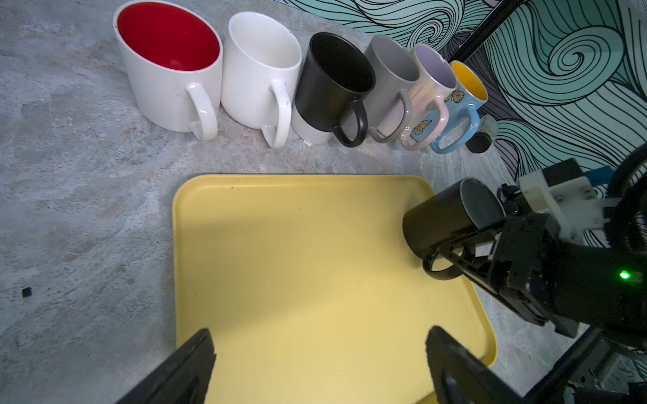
<question>Switching this landscape shot to portrait by rotating it 90 degrees to the right, is the white mug located at x=169, y=44 below or above the black mug located at x=338, y=86?</question>
<answer>Above.</answer>
<question>If the white mug located at x=169, y=44 is to end up where the black mug located at x=338, y=86 is now, must it go right or left in the camera view?</question>
<answer>Right.</answer>
